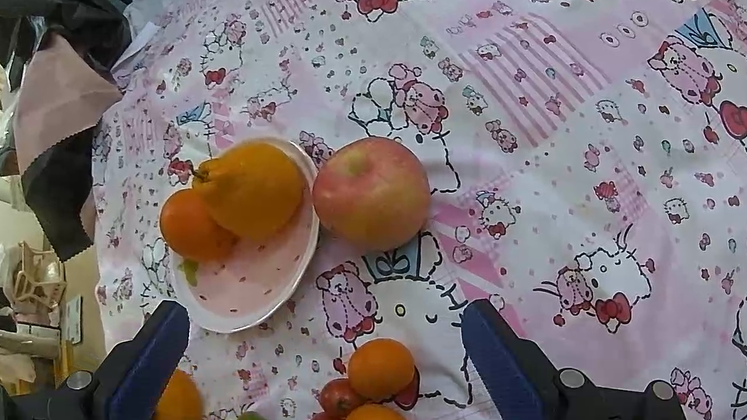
[request] Any idea how wide the large red-yellow apple is?
a) 7.0 inches
b) 3.2 inches
[reply] b
[request] Let me know the depth of the orange seen at [190, 230].
a) 12.9 inches
b) 25.2 inches
[reply] a
